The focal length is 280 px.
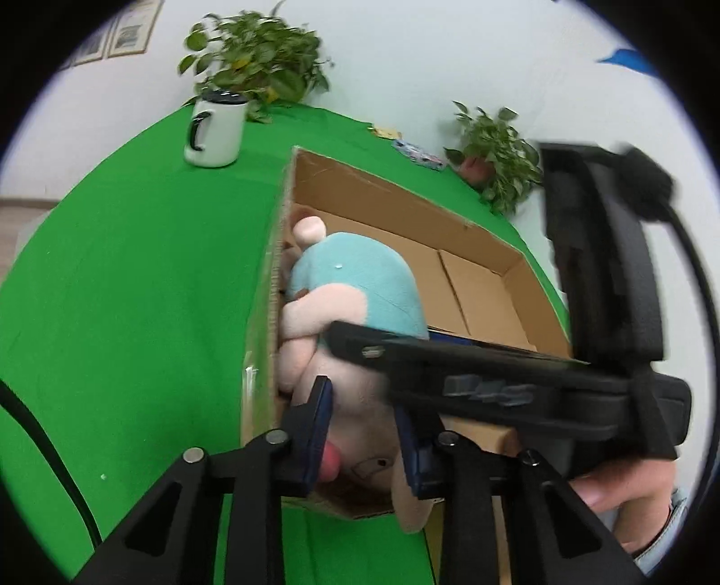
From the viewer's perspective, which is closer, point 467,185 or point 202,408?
point 202,408

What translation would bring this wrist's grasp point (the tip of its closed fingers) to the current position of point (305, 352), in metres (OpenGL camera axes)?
(-0.027, 0.014, -0.002)

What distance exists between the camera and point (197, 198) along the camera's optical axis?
278 millimetres

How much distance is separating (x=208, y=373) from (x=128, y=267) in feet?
0.45

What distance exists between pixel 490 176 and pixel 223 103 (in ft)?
3.13

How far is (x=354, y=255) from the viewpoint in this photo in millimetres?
156

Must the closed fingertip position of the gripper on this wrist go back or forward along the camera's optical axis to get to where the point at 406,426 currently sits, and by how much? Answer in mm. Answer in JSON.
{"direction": "back", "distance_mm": 43}

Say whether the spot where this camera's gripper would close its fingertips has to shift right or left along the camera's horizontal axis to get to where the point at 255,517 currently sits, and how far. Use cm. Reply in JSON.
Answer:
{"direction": "left", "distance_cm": 2.3}

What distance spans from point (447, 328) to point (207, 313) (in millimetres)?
264

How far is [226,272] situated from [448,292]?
0.29 m

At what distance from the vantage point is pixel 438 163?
856mm

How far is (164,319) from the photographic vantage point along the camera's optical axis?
0.602ft

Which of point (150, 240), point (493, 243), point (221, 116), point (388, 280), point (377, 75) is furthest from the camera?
point (377, 75)

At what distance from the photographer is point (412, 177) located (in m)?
0.68

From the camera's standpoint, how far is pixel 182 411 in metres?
0.15

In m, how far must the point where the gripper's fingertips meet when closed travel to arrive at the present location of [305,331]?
0.04

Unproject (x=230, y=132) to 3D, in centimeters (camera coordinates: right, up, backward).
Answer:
(-18.9, 25.6, -30.1)

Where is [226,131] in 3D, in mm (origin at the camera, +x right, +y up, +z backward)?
(-192, 254, -295)

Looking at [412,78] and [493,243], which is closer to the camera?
[493,243]

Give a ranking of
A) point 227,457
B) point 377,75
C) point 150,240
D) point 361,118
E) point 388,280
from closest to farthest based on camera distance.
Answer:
1. point 227,457
2. point 388,280
3. point 150,240
4. point 377,75
5. point 361,118

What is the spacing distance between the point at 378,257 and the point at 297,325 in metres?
0.06

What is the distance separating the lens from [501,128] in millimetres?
790

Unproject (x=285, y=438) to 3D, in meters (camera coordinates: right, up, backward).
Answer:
(-0.023, -0.038, -0.074)

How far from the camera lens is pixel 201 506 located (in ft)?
0.15

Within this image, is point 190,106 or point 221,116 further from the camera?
point 190,106

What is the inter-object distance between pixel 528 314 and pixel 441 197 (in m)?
0.41

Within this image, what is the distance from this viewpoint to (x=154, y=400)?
147 millimetres
